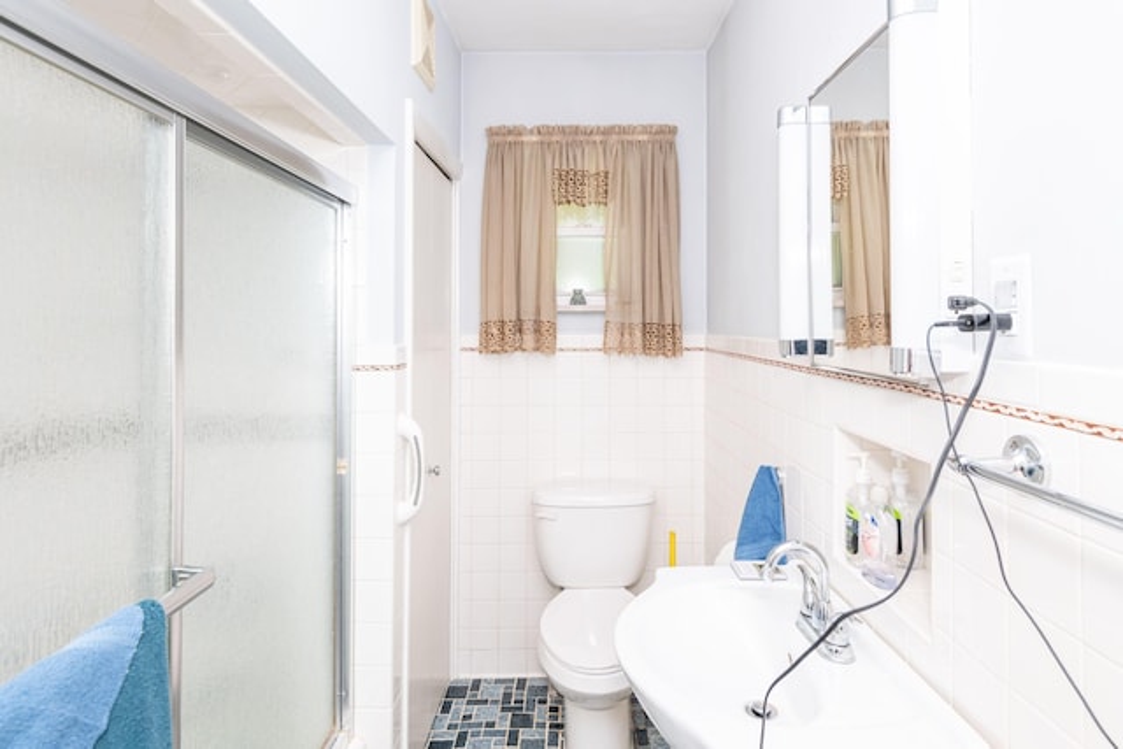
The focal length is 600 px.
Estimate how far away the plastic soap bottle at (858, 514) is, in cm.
122.6
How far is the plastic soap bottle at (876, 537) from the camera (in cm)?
116.5
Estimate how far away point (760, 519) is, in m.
1.54
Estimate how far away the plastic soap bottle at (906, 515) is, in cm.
113.1
